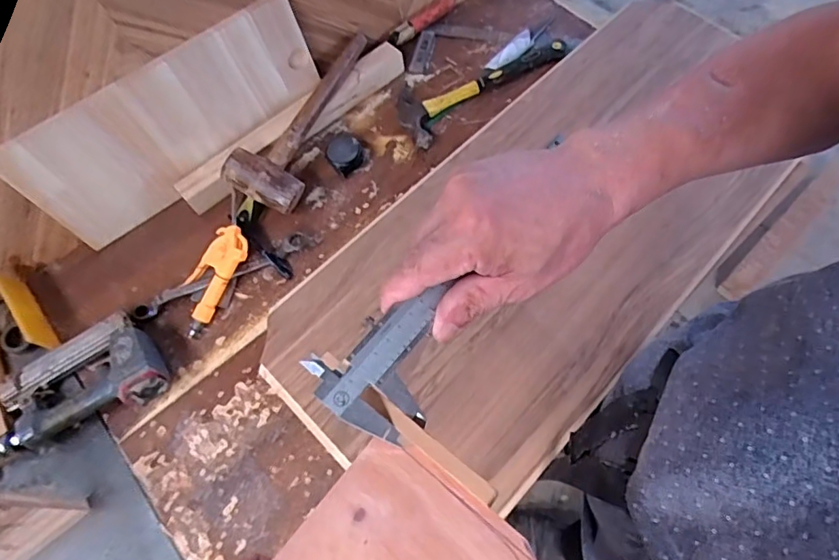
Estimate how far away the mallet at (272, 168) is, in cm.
81.6
